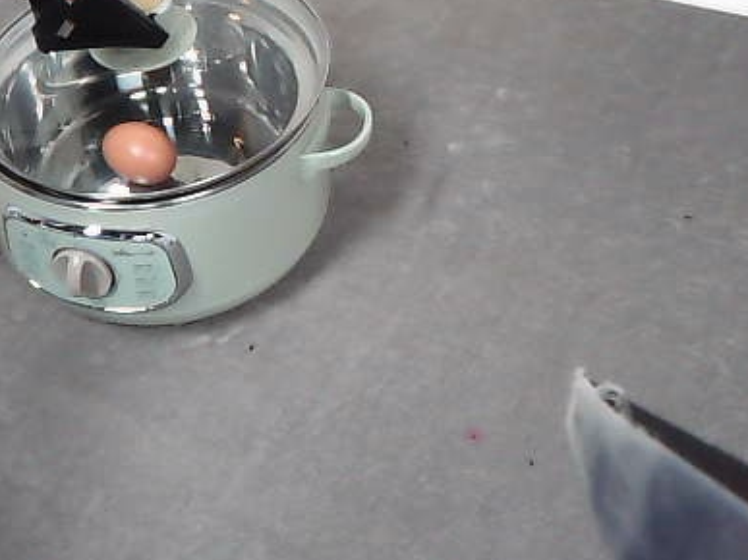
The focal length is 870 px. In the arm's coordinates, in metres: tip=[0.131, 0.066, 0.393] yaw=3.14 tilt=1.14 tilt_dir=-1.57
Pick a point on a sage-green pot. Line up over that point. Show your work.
Sage-green pot: pixel (217, 244)
Going straight down, the gripper lands: below the image
Gap right in the image ≈ -0.045 m
Gap up in the image ≈ 0.292 m
Image right, in the arm's axes = (cos(yaw), sin(yaw)) = (cos(3.14), sin(3.14)) = (-1.000, 0.002)
Image up, in the arm's axes = (-sin(yaw), cos(yaw)) = (-0.002, -1.000)
Move = gap right · image right + gap up · image up = -0.045 · (-1.000, 0.002) + 0.292 · (-0.002, -1.000) = (0.044, -0.292) m
Goal = tip + move = (0.131, 0.066) + (0.044, -0.292) = (0.175, -0.226) m
Length of the move = √(0.044² + (-0.292)²) = 0.295 m
Lined up before the move (within 0.02 m)? 0.295 ≥ 0.02, so no
